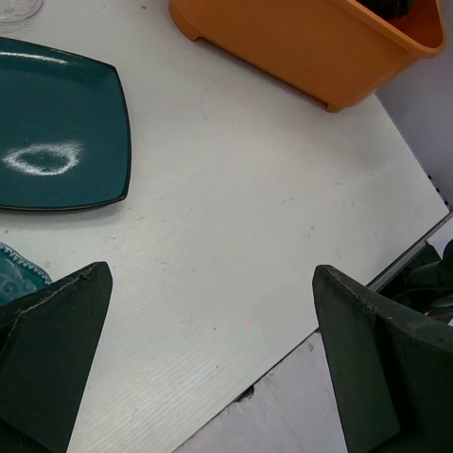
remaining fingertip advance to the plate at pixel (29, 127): 216 mm
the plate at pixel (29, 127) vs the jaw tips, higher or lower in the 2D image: higher
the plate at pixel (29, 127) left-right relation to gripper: left
